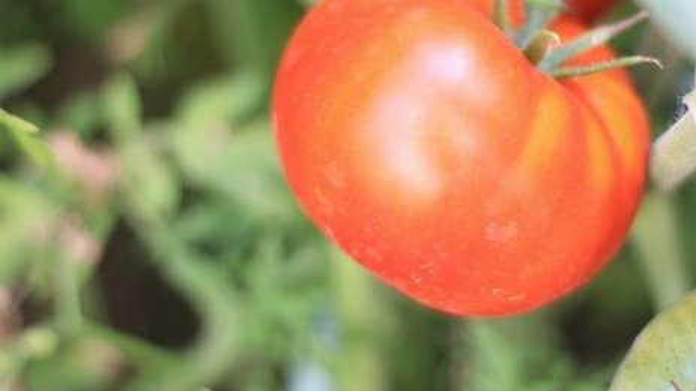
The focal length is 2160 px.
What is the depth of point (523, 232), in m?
0.401
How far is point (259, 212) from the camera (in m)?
0.565
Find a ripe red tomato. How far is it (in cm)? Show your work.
Position in the image: (454, 148)
Endpoints: (289, 42), (614, 250)
Span in the image = √((614 − 289)² + (250 − 42)²) = 386 px
Actual span ≈ 7.2 cm
Distance = focal length × actual span ÷ span in the image = 2160 × 7.2 ÷ 386 = 40.3 cm
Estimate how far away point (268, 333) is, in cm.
54.3
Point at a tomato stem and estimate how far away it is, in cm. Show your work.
Position in the image: (590, 41)
Endpoints: (538, 66), (647, 12)
Span in the image = √((647 − 538)² + (66 − 12)²) = 122 px
Actual span ≈ 2.3 cm
Distance = focal length × actual span ÷ span in the image = 2160 × 2.3 ÷ 122 = 40.7 cm
